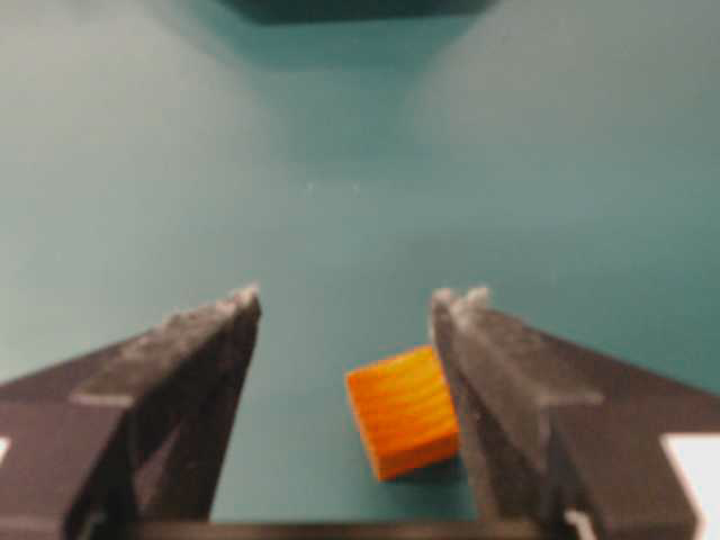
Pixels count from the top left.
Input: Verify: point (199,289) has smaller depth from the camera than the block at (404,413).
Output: No
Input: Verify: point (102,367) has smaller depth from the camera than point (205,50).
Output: Yes
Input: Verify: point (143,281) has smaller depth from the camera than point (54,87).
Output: Yes
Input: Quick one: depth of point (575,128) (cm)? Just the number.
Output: 25.0
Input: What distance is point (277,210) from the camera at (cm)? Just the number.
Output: 23.5
